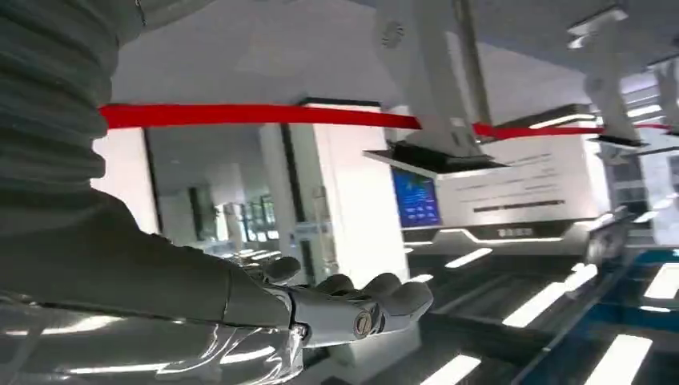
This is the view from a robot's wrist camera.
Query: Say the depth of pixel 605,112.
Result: Around 251.6 centimetres.
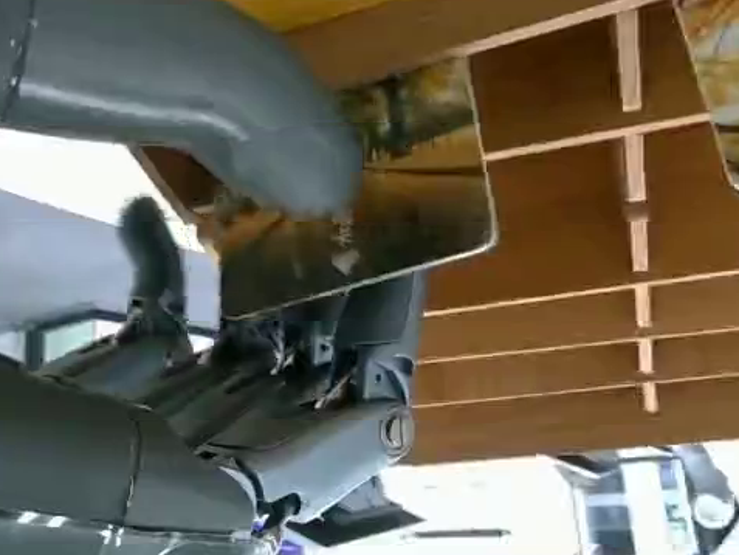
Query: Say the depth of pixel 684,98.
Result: Around 12.5 centimetres.
